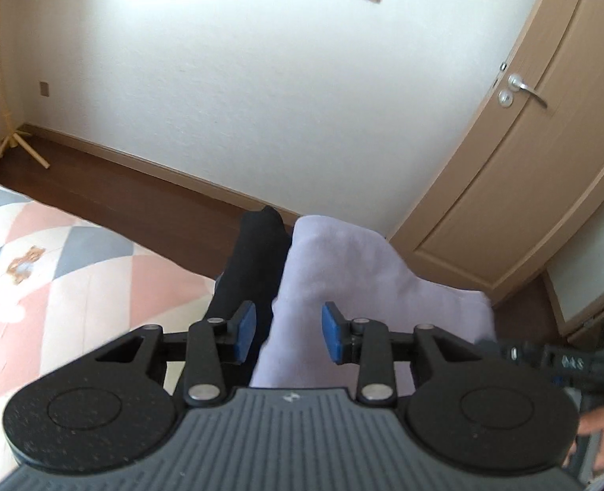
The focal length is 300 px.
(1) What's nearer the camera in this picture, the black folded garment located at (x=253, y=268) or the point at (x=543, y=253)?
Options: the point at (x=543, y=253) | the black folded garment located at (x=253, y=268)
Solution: the black folded garment located at (x=253, y=268)
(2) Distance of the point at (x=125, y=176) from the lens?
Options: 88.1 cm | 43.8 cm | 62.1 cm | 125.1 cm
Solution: 125.1 cm
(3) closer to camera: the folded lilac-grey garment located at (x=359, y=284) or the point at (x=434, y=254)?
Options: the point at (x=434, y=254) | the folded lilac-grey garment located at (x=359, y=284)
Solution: the folded lilac-grey garment located at (x=359, y=284)
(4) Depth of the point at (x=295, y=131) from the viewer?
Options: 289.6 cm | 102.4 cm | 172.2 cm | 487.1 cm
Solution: 102.4 cm
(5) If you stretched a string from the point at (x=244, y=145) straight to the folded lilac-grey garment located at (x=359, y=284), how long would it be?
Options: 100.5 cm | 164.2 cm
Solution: 100.5 cm
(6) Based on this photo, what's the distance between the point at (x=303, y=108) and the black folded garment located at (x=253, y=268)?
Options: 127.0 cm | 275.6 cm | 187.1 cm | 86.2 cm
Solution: 86.2 cm
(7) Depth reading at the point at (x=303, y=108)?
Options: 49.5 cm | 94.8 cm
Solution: 94.8 cm
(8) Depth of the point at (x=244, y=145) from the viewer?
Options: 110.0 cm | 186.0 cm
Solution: 110.0 cm
